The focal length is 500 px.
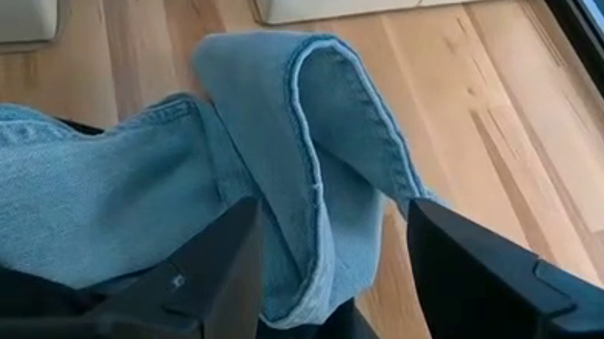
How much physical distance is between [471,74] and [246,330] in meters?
0.382

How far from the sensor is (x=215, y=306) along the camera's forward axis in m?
0.065

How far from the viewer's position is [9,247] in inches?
7.56

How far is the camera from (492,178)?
38.2 centimetres

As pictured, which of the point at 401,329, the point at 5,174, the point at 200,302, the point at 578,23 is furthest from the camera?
the point at 578,23

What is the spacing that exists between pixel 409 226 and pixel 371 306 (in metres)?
0.231

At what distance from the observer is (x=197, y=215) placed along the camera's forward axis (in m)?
0.242

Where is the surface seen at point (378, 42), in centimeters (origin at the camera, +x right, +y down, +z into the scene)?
(6.5, -10.7, 41.3)

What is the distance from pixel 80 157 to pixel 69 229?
30 millimetres

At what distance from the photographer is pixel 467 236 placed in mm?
85

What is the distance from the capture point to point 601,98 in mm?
441

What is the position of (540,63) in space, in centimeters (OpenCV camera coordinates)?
(21.5, -9.6, 44.3)

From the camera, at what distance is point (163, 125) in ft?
0.795

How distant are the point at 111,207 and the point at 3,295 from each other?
0.053 metres

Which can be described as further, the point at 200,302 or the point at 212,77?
the point at 212,77

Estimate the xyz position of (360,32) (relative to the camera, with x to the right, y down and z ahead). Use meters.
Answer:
(0.049, -0.115, 0.413)

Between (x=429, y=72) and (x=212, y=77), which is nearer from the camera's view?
(x=212, y=77)

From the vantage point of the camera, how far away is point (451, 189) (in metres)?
0.371

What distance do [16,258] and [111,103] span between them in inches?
6.60

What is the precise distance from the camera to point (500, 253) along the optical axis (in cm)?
7.8

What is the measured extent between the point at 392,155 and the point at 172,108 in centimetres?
11.3

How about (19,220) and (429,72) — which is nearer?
(19,220)

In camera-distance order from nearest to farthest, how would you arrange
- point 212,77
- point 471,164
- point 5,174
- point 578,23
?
point 5,174, point 212,77, point 471,164, point 578,23
